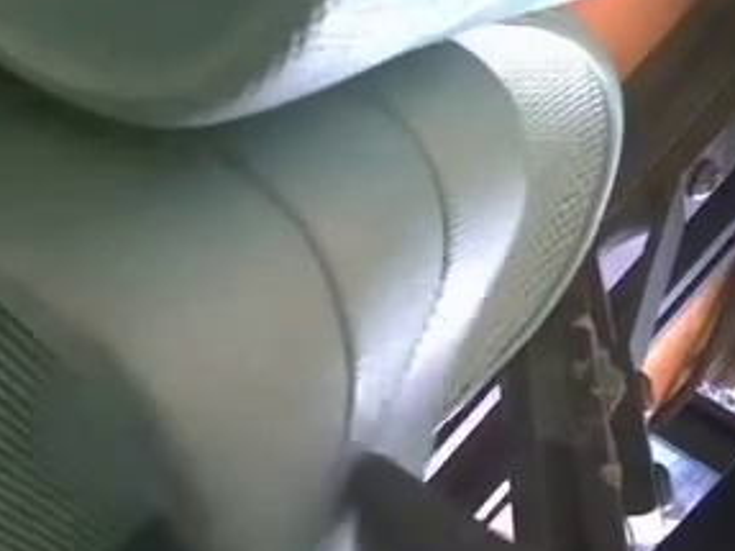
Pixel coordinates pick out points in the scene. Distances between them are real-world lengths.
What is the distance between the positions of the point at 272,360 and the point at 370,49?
3.2cm

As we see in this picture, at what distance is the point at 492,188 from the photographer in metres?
0.116

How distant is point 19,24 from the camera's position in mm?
76

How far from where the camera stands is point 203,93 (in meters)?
0.077

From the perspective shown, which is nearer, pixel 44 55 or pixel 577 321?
pixel 44 55

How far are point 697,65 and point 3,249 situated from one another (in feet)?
0.553

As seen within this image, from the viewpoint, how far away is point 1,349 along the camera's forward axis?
0.087 m

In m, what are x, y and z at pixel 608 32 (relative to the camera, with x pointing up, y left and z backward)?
(0.047, -0.046, -0.178)

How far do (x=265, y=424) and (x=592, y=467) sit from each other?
89 millimetres

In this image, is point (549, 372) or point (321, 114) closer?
point (321, 114)

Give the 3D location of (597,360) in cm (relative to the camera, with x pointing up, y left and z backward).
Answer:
(-1.6, -4.2, -16.2)

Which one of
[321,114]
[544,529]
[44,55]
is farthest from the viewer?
[544,529]

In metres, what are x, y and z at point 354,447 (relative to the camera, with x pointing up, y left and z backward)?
(-0.020, 0.002, -0.097)

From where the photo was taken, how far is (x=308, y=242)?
90mm

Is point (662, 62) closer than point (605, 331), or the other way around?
point (605, 331)

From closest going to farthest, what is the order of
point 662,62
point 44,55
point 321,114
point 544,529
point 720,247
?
point 44,55, point 321,114, point 544,529, point 662,62, point 720,247

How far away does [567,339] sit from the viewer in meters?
0.164

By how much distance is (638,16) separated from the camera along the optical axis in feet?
0.597

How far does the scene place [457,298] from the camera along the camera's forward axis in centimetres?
11.5

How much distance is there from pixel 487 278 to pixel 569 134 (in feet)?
0.097

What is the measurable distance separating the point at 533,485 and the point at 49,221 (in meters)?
0.108

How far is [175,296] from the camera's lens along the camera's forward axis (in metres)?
0.076
